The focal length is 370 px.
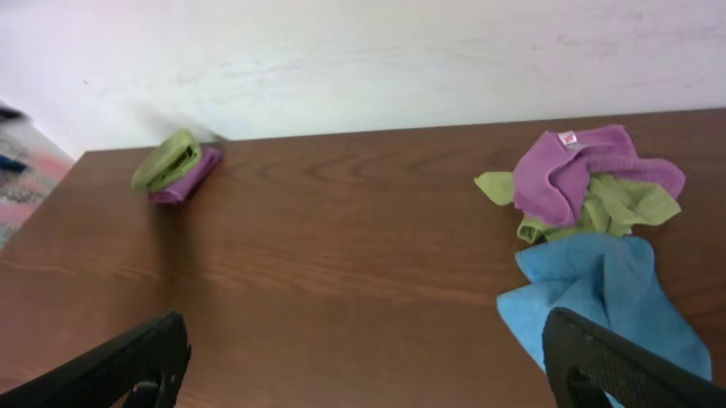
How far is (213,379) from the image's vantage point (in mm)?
512

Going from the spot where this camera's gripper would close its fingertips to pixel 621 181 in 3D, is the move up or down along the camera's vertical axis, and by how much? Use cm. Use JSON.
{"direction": "up", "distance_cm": 6.2}

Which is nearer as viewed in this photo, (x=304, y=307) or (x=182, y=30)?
(x=304, y=307)

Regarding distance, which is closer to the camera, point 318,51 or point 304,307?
point 304,307

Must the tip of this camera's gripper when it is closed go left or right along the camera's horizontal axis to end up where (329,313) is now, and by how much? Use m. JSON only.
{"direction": "left", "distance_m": 0.043}

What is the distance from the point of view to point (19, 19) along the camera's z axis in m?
0.77

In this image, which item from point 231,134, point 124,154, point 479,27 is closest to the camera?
point 479,27

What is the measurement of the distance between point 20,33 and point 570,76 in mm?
1111

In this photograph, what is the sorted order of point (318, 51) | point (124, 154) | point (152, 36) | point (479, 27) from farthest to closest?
point (124, 154)
point (152, 36)
point (318, 51)
point (479, 27)

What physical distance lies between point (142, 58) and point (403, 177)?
60.9 centimetres

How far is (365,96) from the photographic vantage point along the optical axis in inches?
27.98

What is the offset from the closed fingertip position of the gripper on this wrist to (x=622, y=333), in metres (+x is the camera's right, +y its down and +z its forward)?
(0.275, 0.103, 0.286)

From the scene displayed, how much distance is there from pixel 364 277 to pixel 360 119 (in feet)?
1.15

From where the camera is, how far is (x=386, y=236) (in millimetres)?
583

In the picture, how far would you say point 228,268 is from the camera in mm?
626

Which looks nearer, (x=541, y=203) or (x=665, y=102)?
(x=541, y=203)

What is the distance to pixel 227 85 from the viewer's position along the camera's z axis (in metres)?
0.77

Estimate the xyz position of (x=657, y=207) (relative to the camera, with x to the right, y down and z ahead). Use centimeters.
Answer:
(37.5, 0.7, 45.8)

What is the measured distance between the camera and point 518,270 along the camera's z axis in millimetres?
493

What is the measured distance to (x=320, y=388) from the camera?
0.47 metres

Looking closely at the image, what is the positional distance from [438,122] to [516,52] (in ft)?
0.61

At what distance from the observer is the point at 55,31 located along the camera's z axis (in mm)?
771

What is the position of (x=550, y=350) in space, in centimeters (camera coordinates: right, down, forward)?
(4.9, 3.8, 9.3)

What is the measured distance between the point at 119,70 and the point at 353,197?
621 millimetres

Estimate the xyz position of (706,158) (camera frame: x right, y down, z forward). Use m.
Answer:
(0.494, -0.063, 0.520)

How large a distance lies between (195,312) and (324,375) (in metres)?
0.25

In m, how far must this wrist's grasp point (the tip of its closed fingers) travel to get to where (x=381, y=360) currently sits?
0.41
